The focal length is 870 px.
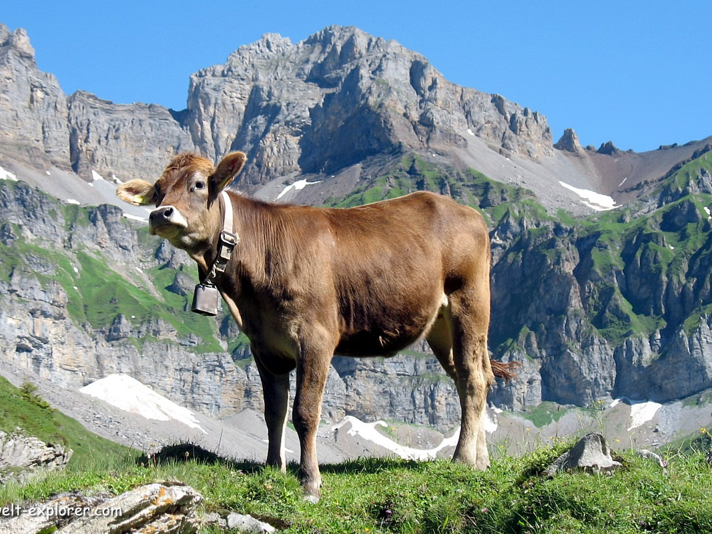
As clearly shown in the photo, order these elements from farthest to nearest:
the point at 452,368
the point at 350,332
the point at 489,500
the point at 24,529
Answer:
the point at 452,368 > the point at 350,332 > the point at 489,500 > the point at 24,529

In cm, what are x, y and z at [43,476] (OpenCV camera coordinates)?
(-394, 263, 1083)

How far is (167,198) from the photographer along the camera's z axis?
1121cm

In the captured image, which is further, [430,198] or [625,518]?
[430,198]

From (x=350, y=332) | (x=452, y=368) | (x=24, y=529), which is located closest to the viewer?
(x=24, y=529)

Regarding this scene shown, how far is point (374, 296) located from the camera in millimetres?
12218

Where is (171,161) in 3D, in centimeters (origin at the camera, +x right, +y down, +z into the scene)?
(-254, -145, 1187)

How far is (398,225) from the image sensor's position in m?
13.2

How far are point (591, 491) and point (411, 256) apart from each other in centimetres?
453

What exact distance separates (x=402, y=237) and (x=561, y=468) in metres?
4.11

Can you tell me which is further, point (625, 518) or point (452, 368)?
point (452, 368)

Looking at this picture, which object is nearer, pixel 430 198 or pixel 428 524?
pixel 428 524

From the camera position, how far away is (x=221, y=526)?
9.51m

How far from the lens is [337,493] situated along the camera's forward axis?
1126 cm

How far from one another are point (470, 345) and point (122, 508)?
6363 millimetres

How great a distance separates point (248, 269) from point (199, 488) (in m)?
2.95

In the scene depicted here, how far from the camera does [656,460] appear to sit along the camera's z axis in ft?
38.1

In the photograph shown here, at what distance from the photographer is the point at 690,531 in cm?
862

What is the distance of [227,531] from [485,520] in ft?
9.42

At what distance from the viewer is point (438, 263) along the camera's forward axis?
13152 millimetres

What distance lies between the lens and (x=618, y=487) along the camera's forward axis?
965 cm

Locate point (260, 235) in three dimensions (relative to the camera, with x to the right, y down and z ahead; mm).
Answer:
(-1309, -435, 11859)

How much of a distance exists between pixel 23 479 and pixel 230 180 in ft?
15.5
